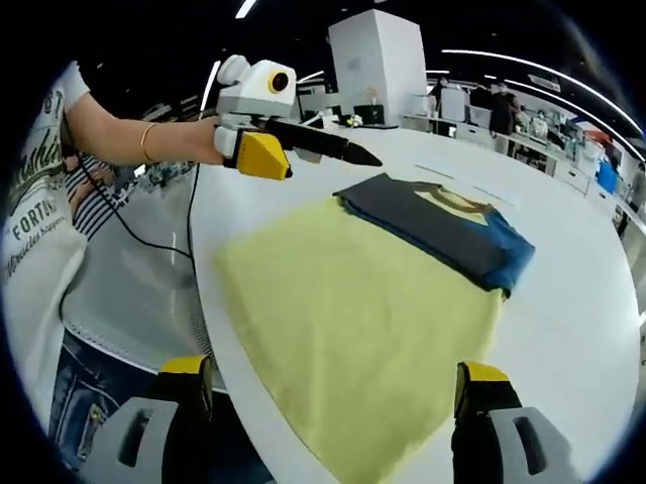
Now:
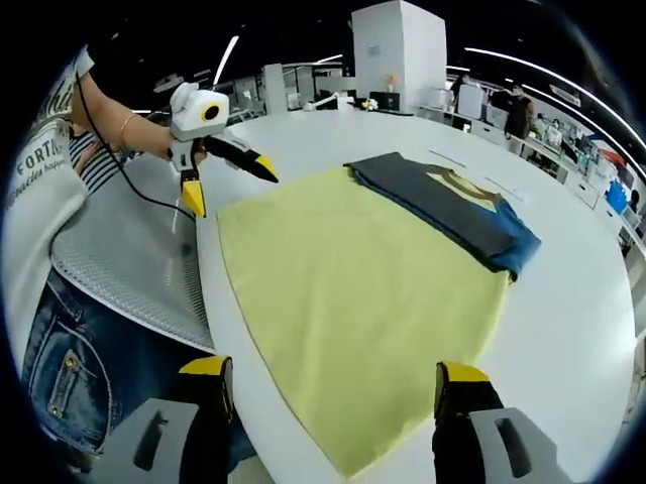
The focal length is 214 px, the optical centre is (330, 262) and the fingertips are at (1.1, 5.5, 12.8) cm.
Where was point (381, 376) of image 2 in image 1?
[381, 404]
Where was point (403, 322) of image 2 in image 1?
[399, 350]
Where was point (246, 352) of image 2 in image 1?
[257, 393]
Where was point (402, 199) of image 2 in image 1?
[392, 225]
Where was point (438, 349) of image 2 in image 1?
[435, 374]
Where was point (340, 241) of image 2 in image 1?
[334, 277]
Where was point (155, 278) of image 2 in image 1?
[163, 327]
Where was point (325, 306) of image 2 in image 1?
[325, 342]
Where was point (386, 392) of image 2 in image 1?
[387, 419]
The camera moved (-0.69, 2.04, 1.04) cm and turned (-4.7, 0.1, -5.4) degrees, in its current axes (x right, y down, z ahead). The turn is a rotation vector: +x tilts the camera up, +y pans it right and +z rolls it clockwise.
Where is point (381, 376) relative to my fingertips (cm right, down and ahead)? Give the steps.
Match in image 1: (381, 404)
Lens distortion: too large to triangulate
Depth: about 13.5 cm
Right of the camera: about 3.6 cm
Down from the camera: about 8.2 cm
From the fingertips = (right, down, depth) - fingertips = (3.6, 8.2, 13.5) - (1.1, 5.5, 12.8) = (2.5, 2.7, 0.7) cm
Between the fingers? no
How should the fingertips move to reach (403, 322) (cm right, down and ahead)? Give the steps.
Match in image 1: (399, 350)
Lens distortion: too large to triangulate
Depth: about 16.3 cm
Right of the camera: about 5.9 cm
Down from the camera: about 4.9 cm
From the fingertips = (right, down, depth) - fingertips = (5.9, 4.9, 16.3) - (1.1, 5.5, 12.8) = (4.8, -0.6, 3.5) cm
Between the fingers? no
